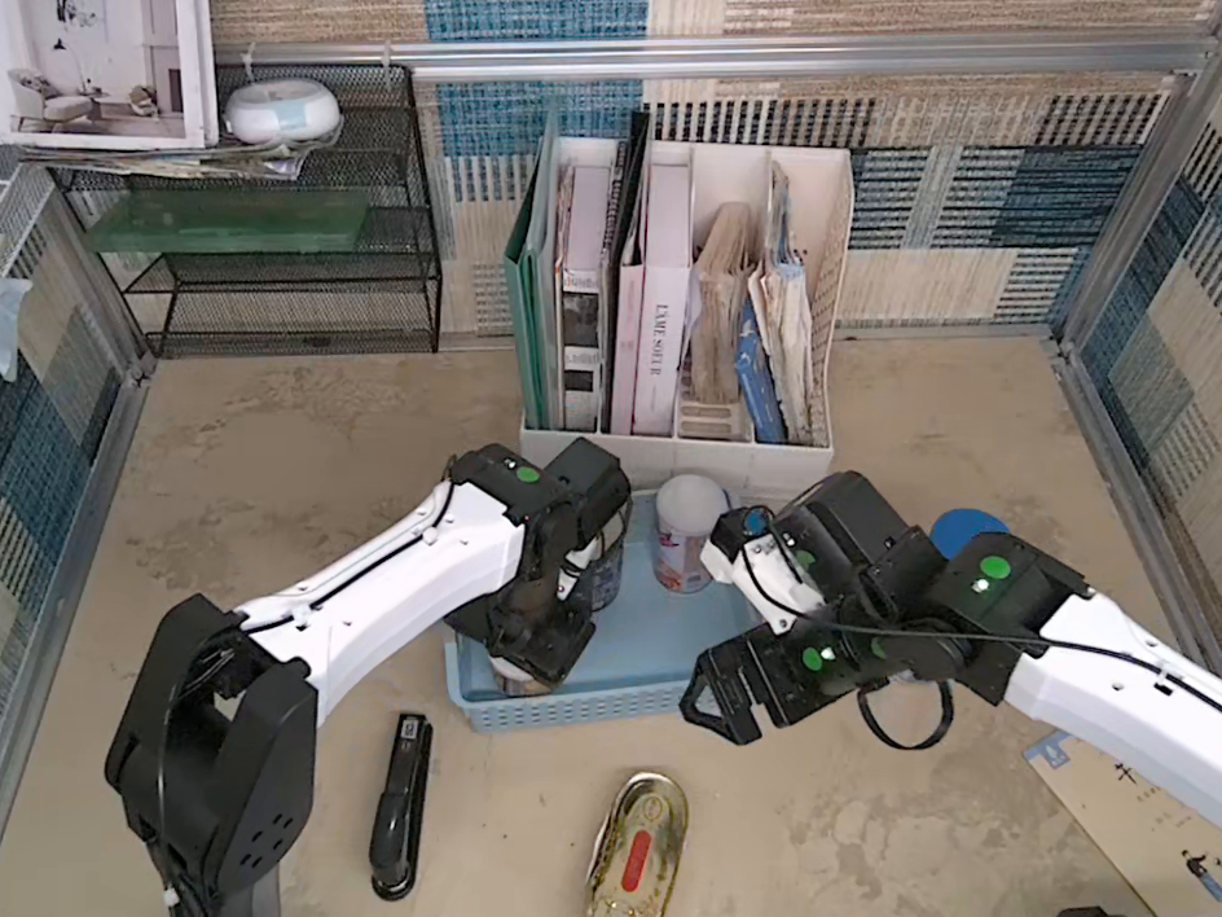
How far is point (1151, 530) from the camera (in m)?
1.10
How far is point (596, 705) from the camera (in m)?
0.88
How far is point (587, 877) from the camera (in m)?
0.80
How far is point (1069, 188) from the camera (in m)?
1.12
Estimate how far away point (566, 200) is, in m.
1.00
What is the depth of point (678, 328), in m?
0.98
